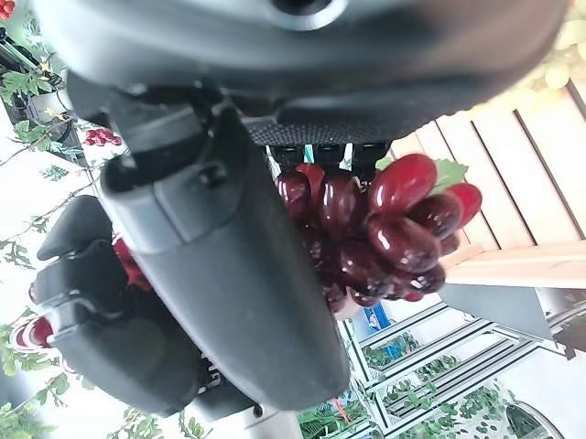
Verify: point (324,358) has smaller depth from the camera than point (473,261).
Yep.
Verify: point (327,146) has smaller depth from the camera than point (297,262).
Nope.
Give me the depth of point (320,403). Report lengths in cm.
About 8.6 cm.
How far is point (310,352) from where the picture was taken (cm)?
About 7.6 cm.
Point (305,390) is how far from the camera (cm)?
About 8.1 cm.
